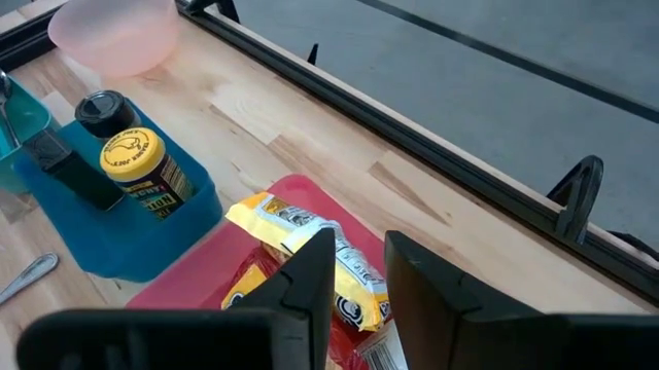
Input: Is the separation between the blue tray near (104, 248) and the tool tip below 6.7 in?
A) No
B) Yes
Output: A)
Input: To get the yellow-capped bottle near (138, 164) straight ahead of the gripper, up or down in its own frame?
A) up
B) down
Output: B)
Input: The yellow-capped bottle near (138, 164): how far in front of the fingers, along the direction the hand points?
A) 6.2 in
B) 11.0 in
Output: A)
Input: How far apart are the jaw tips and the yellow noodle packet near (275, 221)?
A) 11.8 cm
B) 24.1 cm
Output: A)
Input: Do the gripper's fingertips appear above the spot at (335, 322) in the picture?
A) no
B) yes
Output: B)
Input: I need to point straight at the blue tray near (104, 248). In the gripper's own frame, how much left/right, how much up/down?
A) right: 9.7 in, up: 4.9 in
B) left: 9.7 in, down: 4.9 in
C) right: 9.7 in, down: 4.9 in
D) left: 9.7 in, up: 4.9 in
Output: B)
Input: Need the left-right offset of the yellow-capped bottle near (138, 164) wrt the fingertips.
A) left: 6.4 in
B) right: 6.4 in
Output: A)
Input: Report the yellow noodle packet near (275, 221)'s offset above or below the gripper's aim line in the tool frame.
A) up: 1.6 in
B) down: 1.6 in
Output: B)
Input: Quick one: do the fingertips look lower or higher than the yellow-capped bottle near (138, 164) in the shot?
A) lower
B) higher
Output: A)
